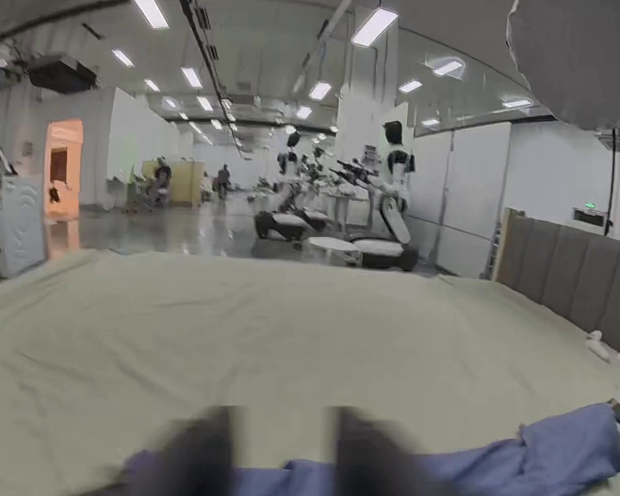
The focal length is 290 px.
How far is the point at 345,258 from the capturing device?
1.725 meters

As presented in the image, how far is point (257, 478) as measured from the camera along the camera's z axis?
0.212 m

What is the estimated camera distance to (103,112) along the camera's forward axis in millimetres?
5413

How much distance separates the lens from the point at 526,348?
599 mm

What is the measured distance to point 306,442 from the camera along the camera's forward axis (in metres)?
0.292

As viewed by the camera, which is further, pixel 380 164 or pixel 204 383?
pixel 380 164

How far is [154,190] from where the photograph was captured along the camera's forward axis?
6.658 metres

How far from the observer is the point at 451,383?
44.5 cm

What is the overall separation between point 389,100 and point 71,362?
7028 mm

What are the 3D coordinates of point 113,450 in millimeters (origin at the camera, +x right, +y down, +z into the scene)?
(-211, 214, 217)

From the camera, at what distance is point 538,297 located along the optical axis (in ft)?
3.346

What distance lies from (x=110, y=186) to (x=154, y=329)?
7285mm

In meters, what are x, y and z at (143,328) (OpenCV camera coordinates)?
(-0.316, 0.148, 0.484)

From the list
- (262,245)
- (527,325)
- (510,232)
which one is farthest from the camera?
(262,245)

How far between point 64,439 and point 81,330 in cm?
28.2

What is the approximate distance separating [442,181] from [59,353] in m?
4.058

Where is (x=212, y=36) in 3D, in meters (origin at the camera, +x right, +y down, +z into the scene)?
(-2.542, -6.018, 6.638)

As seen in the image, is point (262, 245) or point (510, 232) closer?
point (510, 232)

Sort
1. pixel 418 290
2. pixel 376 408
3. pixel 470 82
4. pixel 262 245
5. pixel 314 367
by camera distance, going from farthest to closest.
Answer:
pixel 470 82 > pixel 262 245 > pixel 418 290 > pixel 314 367 > pixel 376 408

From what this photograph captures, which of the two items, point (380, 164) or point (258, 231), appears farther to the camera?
point (258, 231)

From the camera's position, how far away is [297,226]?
4055 mm

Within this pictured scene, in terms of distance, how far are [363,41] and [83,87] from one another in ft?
20.617

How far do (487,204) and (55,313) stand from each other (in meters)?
3.366
